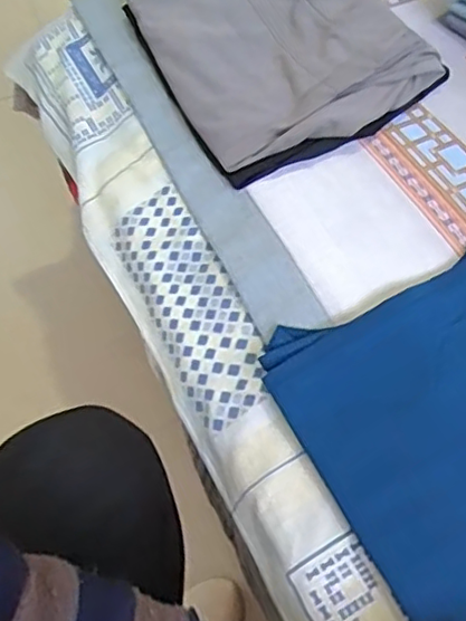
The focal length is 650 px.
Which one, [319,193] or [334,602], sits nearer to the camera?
[334,602]

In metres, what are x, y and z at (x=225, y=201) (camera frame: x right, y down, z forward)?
(-0.006, -0.092, 0.543)

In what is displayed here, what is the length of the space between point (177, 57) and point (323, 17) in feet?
0.487

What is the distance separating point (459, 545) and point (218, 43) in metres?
0.465

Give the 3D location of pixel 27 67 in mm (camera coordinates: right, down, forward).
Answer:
(-225, -271, 730)

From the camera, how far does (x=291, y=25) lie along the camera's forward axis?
604 mm

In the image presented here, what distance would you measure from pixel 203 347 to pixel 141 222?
13.4 centimetres

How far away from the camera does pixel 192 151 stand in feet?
1.862

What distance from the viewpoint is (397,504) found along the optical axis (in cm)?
42.1

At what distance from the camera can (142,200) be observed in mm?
580

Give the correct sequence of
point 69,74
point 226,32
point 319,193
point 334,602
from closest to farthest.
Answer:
point 334,602
point 319,193
point 226,32
point 69,74

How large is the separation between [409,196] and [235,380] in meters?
0.200

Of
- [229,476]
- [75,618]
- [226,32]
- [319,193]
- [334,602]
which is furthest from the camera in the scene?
[226,32]

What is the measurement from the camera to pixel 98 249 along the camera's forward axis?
1.996 feet

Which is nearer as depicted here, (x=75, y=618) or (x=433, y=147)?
(x=75, y=618)

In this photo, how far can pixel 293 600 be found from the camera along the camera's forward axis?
424 millimetres

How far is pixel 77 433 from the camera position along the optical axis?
44.5cm

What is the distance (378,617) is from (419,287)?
0.671 ft

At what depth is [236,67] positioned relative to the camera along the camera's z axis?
58.1cm

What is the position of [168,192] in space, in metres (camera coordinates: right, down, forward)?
(-0.055, -0.104, 0.569)

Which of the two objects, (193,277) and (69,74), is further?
(69,74)

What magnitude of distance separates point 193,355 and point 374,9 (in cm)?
36.1

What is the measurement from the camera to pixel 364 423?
1.450ft
